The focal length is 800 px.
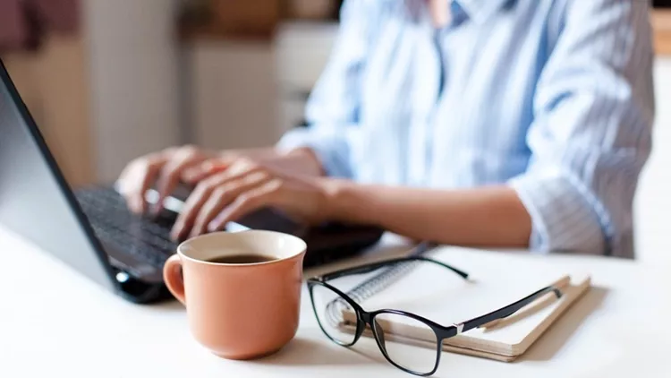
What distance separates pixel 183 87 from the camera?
120 inches

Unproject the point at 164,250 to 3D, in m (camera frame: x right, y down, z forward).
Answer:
(-0.17, 0.06, 0.81)

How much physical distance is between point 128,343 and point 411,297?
24 centimetres

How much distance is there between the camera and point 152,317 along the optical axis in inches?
26.9

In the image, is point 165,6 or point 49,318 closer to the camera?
point 49,318

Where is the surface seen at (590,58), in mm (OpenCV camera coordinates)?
(292, -149, 914)

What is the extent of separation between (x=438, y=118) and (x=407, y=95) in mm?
79

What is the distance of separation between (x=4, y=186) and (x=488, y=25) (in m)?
0.64

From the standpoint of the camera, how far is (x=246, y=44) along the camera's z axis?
284 centimetres

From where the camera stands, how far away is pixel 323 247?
32.6 inches

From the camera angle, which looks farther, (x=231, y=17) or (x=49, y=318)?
(x=231, y=17)

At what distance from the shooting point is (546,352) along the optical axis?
1.98 feet

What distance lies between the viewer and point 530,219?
0.90m

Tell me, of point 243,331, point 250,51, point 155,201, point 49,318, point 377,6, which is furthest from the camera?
point 250,51

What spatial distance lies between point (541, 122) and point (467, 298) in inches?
14.2

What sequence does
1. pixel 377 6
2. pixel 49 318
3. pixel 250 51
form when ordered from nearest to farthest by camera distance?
pixel 49 318
pixel 377 6
pixel 250 51

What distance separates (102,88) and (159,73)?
0.95 ft

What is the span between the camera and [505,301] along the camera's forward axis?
0.67 meters

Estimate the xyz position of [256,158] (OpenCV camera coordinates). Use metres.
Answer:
(-0.11, -0.04, 1.11)

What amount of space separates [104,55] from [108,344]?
2219 millimetres

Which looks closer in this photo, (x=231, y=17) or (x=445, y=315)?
(x=445, y=315)

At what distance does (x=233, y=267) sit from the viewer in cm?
56

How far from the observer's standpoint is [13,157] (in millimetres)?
671
